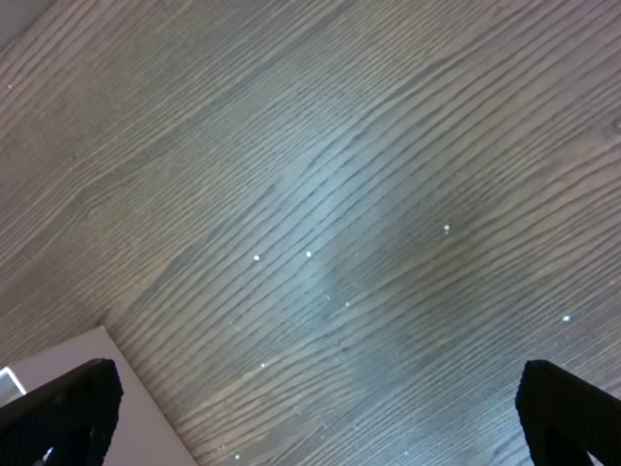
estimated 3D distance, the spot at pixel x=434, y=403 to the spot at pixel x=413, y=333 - 0.061 m.
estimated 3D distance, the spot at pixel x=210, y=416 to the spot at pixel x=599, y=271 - 0.346 m.
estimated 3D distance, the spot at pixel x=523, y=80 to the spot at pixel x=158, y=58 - 0.303 m.
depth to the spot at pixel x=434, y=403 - 0.346 m.
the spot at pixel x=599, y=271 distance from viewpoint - 0.323 m.
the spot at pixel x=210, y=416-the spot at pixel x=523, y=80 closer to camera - The spot at pixel x=523, y=80.
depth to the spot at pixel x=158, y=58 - 0.365 m.
